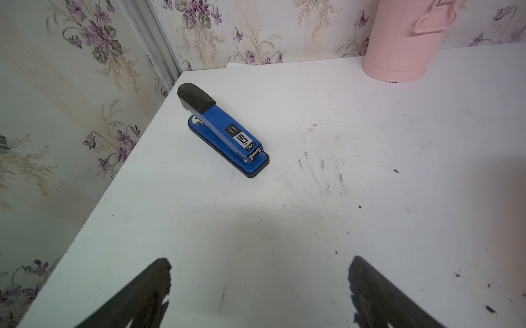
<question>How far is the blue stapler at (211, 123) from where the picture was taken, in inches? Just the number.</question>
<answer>8.7</answer>
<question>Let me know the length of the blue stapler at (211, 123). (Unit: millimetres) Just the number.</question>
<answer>151</answer>
